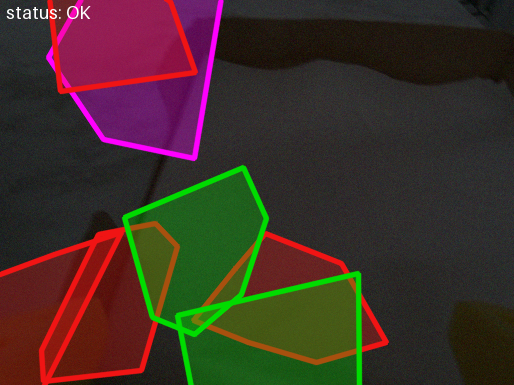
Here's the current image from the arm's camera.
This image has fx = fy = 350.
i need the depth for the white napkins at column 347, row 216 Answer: Roughly 15.8 cm
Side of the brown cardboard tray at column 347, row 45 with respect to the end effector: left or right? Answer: Right
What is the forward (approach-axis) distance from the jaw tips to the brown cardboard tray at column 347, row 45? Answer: Roughly 17.2 cm
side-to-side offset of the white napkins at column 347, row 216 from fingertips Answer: 3.1 cm right
